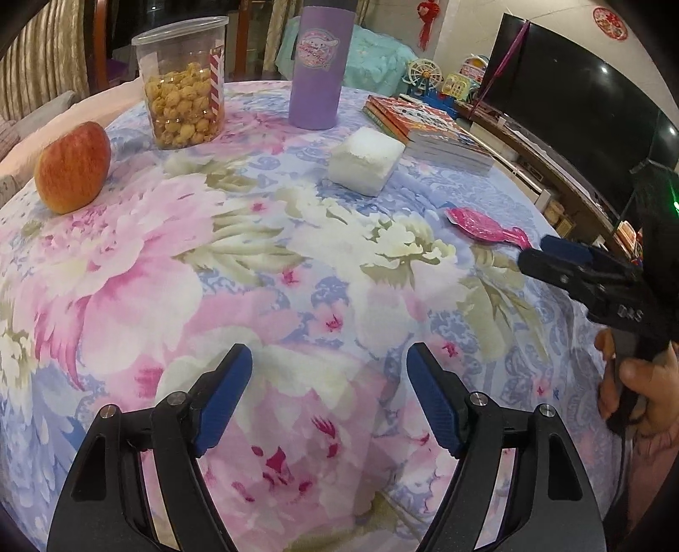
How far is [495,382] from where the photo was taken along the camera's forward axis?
0.121 meters

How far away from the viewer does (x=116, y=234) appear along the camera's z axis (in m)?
0.142

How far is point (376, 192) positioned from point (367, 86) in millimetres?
1694

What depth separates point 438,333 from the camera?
0.443 ft

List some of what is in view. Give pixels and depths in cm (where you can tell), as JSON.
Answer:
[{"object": "purple tumbler", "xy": [318, 64], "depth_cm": 21.8}, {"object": "popcorn jar", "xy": [185, 85], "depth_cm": 17.9}, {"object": "apple", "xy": [72, 168]}, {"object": "TV", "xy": [582, 102]}, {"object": "crumpled white tissue", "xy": [365, 162], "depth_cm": 19.2}]

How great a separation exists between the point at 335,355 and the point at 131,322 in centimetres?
11.0

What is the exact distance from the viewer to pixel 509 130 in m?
0.981

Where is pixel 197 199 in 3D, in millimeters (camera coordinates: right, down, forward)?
(-97, -60, 174)

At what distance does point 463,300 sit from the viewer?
0.152m

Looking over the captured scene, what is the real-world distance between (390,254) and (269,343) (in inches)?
3.70

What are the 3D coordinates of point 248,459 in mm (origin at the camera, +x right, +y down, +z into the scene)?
(-33, 76, 88)

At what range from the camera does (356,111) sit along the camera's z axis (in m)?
0.359

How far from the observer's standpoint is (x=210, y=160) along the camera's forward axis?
0.702 feet

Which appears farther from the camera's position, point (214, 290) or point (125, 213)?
point (125, 213)

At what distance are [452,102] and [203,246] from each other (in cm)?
171.4

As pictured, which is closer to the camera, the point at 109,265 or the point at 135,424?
the point at 135,424

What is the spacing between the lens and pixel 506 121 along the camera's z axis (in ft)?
3.285

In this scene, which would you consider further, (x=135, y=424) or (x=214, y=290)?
(x=214, y=290)
